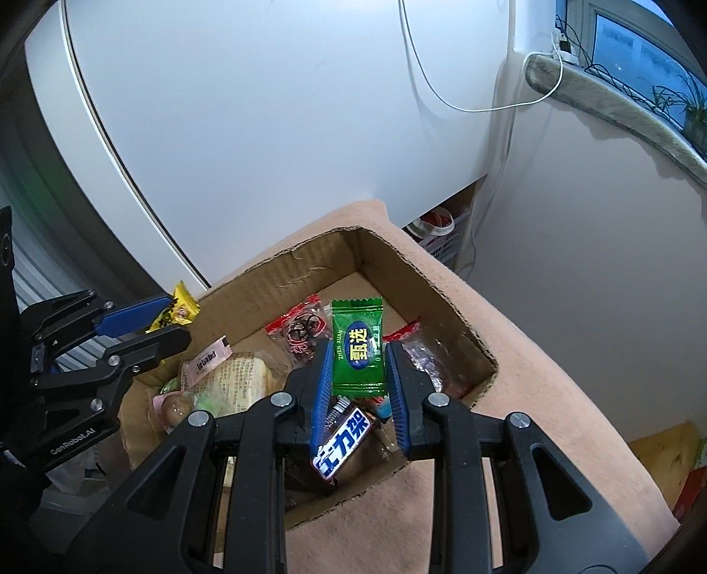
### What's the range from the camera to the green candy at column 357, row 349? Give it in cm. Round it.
12 centimetres

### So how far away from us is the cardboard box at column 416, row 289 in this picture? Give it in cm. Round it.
20 centimetres

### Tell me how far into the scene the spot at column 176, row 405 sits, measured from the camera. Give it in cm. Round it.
15 centimetres

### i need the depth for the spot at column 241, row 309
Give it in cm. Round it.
22 centimetres

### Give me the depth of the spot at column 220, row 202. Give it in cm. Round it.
24 centimetres

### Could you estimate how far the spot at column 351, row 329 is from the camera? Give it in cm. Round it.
12 centimetres

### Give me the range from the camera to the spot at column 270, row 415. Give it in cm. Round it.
7 centimetres

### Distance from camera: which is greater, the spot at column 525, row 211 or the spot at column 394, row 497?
The spot at column 525, row 211

